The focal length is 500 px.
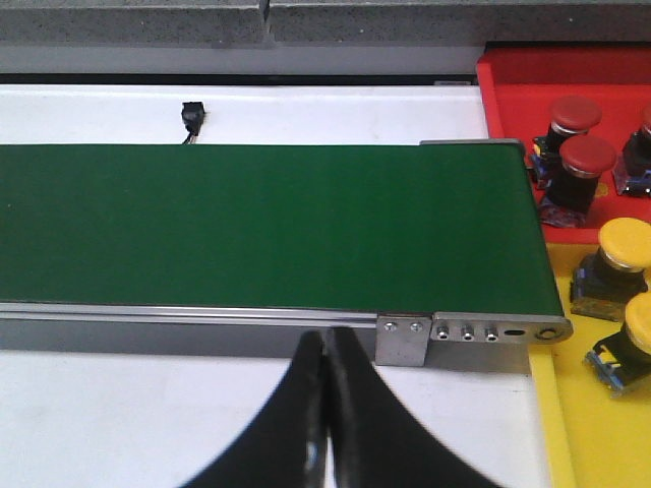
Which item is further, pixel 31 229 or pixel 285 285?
pixel 31 229

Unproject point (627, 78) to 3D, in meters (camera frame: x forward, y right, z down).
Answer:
(0.509, 0.302, -0.157)

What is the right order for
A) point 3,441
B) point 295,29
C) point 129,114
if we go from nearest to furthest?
point 3,441
point 295,29
point 129,114

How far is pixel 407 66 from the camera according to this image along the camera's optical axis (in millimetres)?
532

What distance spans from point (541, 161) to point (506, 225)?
4.51 inches

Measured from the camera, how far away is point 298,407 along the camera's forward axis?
0.080m

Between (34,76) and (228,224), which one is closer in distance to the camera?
(228,224)

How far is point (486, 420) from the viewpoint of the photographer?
1.064ft

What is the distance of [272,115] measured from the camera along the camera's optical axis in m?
0.527

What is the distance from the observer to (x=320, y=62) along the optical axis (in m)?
0.536

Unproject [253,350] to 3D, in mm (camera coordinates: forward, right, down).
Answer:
(353, -53, 83)

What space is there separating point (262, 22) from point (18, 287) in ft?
1.058

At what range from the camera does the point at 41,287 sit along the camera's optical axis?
1.063 ft

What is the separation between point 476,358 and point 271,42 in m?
0.366

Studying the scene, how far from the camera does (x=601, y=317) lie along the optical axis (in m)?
0.355

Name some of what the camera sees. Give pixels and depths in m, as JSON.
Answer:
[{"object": "yellow tray", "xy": [565, 426], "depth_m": 0.293}, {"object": "red tray", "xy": [509, 81], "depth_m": 0.525}]

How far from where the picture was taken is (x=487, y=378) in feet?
1.120

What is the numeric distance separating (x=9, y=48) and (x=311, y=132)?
1.191 ft
